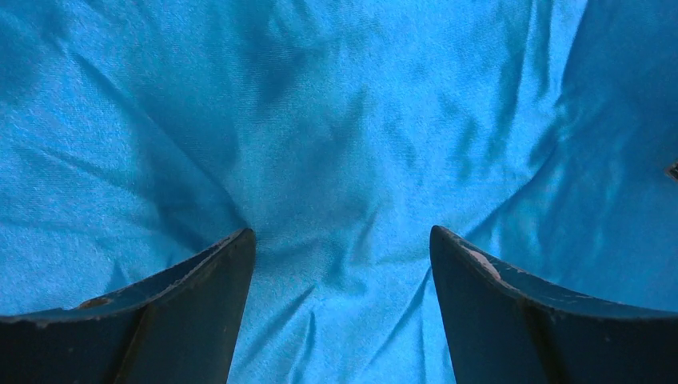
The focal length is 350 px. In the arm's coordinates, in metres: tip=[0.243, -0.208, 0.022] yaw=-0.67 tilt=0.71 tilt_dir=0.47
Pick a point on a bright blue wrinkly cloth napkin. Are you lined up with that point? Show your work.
Bright blue wrinkly cloth napkin: at (337, 124)
Going straight down, the gripper lands at: (329, 224)
Offset right in the picture ≈ 0.005 m
Offset up in the picture ≈ 0.047 m
Picture right, in the arm's axes = (cos(yaw), sin(yaw)) = (cos(-0.67), sin(-0.67)) = (0.784, -0.621)
Picture up, in the arm's axes = (-sin(yaw), cos(yaw)) = (0.621, 0.784)
Move = offset right × picture right + offset up × picture up = 0.005 × (0.784, -0.621) + 0.047 × (0.621, 0.784) = (0.033, 0.034) m
New position = tip + move = (0.243, -0.208) + (0.033, 0.034) = (0.276, -0.174) m
Distance to move = √(0.033² + 0.034²) = 0.047 m
Lined up (within 0.02 m)? 0.047 ≥ 0.02, so no
